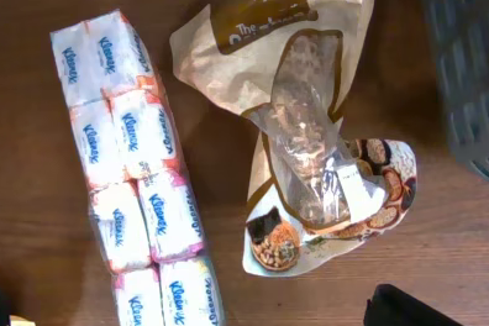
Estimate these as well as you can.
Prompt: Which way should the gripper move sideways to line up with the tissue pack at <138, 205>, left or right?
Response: left

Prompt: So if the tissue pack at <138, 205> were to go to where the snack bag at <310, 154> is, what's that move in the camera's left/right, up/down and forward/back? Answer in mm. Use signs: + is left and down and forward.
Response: (-103, -31, -8)

